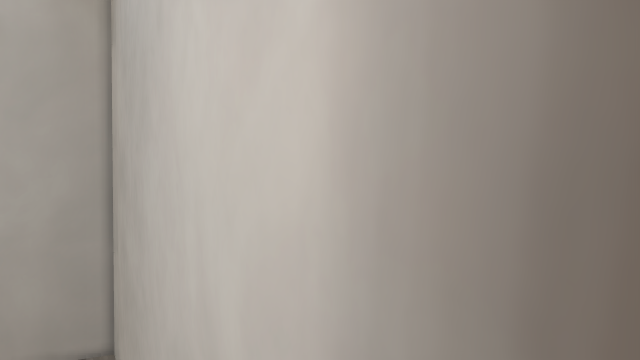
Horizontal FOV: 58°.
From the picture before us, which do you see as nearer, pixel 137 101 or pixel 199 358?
pixel 199 358

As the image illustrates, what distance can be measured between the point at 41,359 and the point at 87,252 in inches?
14.51

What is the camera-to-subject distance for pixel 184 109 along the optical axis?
31.81 inches

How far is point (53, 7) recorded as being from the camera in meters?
1.674

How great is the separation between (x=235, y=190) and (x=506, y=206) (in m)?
0.389

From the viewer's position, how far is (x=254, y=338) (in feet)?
1.788

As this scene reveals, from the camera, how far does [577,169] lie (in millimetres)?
204

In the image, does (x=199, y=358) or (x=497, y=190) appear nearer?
(x=497, y=190)

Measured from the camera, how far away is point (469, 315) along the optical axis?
259 millimetres

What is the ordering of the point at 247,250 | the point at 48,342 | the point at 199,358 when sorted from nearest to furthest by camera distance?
the point at 247,250
the point at 199,358
the point at 48,342

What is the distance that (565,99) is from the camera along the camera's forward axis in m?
0.208

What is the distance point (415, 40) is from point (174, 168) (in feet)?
2.147

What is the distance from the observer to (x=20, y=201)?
68.12 inches

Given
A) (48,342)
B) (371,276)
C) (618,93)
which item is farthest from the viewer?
(48,342)

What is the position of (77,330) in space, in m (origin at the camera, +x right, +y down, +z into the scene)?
(-0.779, 0.484, 1.867)

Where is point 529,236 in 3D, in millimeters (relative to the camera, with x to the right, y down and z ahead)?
(81, 22, 225)

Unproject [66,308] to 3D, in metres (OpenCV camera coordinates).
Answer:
(-0.803, 0.407, 1.841)

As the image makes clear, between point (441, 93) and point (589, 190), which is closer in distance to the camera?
point (589, 190)

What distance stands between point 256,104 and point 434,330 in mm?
300

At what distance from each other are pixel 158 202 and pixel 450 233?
2.745 feet

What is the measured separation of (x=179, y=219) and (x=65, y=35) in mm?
1106

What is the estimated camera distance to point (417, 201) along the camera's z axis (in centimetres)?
29.4

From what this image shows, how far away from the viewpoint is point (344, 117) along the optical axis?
1.199 ft
